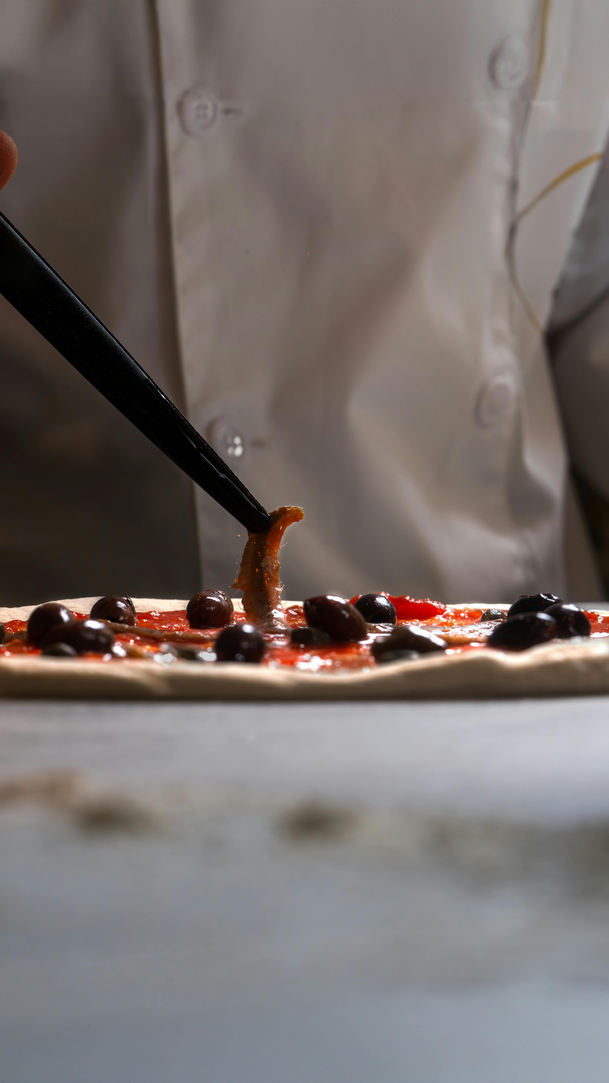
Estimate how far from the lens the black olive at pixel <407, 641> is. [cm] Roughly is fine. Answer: 34 centimetres
